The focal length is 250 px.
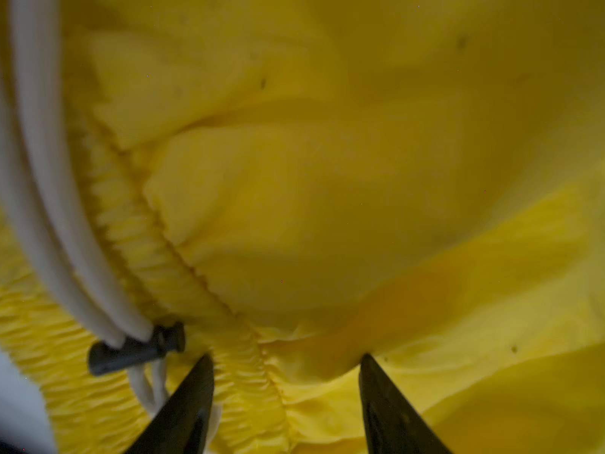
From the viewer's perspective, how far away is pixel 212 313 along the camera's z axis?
0.08 metres

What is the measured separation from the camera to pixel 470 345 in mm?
110

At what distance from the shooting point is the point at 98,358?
0.07 meters

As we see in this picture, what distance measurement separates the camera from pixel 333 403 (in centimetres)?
11.7

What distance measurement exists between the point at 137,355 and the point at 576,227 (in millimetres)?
155

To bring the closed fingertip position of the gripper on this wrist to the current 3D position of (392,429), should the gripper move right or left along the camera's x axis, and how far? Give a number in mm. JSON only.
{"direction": "right", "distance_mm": 31}

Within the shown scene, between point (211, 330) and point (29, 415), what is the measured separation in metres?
0.11

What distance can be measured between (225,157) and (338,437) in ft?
0.42

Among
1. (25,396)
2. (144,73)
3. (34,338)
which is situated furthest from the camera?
(25,396)

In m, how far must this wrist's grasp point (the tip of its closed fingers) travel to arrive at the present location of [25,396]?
0.12

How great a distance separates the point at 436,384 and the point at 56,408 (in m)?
0.15

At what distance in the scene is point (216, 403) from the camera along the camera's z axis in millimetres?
100

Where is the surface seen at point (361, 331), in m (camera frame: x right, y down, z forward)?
(0.022, 0.037, 0.099)

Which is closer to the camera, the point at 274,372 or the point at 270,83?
the point at 270,83

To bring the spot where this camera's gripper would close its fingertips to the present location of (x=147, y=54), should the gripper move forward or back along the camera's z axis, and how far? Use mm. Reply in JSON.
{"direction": "back", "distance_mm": 43}

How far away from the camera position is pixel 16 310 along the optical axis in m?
0.08

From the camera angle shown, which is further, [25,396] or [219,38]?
[25,396]

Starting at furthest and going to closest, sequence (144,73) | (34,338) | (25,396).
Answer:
(25,396), (34,338), (144,73)

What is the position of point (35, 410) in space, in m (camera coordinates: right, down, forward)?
(-0.120, 0.077, 0.108)

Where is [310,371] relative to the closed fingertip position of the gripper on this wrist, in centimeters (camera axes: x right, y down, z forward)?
(1.0, 0.1, 0.1)

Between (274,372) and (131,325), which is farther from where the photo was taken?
(274,372)

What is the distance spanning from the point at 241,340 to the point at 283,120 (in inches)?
2.71

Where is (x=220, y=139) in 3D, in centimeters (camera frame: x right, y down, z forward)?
(-2.1, -2.1, 6.3)

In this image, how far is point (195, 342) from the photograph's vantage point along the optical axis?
8.6cm

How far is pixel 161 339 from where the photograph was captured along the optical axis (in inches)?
2.99

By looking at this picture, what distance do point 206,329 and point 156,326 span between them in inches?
0.60

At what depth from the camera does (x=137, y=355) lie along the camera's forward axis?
0.242 ft
